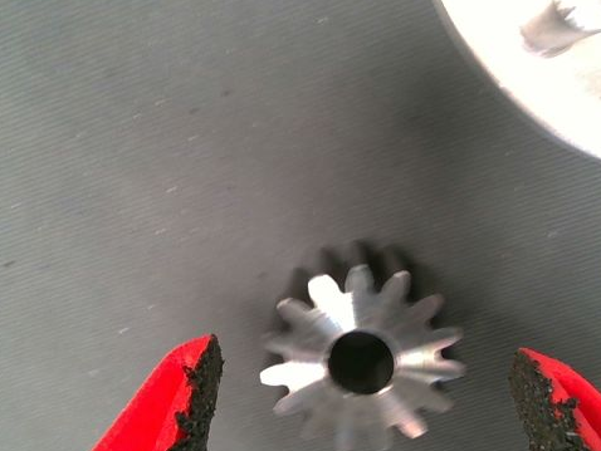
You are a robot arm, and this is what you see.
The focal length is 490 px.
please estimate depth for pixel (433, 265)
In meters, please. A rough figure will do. 0.12 m.
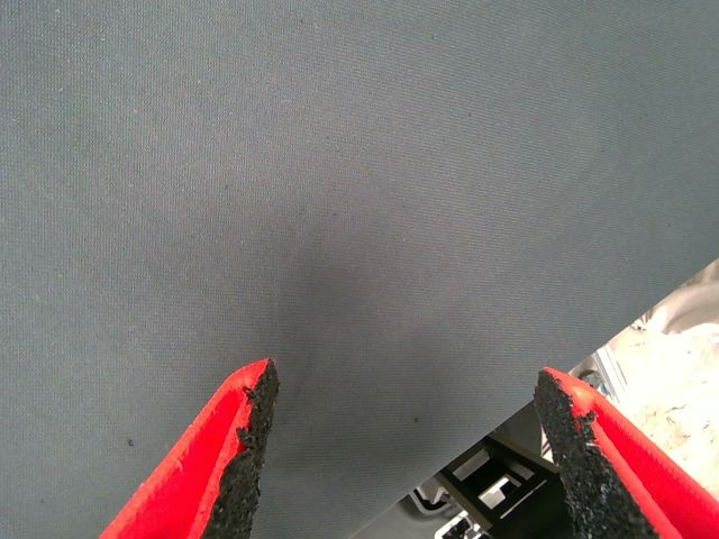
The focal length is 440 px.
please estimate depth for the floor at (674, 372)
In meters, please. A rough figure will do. 1.33 m.
